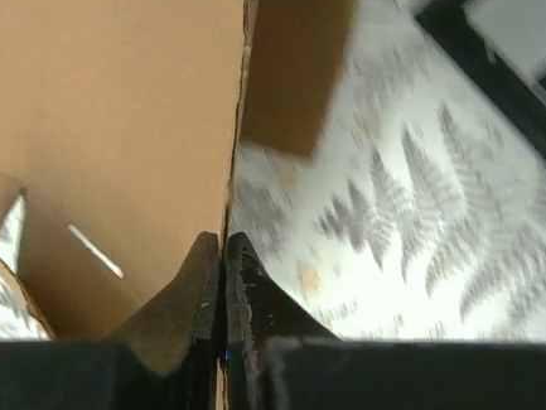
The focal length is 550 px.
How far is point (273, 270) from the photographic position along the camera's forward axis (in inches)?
12.24

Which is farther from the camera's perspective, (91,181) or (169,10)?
(91,181)

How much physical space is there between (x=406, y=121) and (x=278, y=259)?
0.339 ft

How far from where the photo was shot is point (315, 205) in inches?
11.42

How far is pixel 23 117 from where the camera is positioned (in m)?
0.335

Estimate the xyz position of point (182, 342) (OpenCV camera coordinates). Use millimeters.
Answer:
(-13, 19, 75)

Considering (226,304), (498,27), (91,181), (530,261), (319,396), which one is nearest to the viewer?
(319,396)

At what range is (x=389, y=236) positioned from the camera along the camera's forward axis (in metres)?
0.278

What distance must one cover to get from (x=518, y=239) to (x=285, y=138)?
119 mm

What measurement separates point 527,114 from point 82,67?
230 millimetres

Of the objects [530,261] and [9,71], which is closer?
[530,261]

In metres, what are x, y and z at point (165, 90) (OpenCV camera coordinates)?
(-0.058, -0.061, 0.284)

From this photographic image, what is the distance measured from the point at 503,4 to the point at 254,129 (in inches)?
5.23

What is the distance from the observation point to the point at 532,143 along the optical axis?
0.731 ft

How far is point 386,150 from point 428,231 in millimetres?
43

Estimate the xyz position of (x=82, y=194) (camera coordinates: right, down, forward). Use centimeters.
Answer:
(-11.8, -0.6, 32.8)

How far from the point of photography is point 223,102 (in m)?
0.272

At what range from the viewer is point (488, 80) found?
0.730 feet

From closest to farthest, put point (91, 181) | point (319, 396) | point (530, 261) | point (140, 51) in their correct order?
point (319, 396), point (530, 261), point (140, 51), point (91, 181)

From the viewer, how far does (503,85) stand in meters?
0.221

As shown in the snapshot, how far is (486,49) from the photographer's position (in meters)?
0.220

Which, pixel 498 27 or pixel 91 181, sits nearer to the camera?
pixel 498 27

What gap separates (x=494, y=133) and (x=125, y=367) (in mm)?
241
